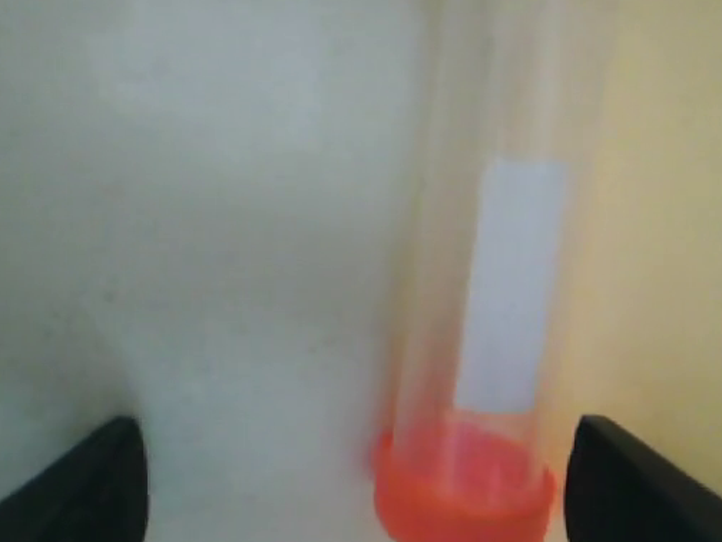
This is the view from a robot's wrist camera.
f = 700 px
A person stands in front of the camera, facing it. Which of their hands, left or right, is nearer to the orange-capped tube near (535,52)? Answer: Left.
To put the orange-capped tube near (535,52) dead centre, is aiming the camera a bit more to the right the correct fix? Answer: Yes.
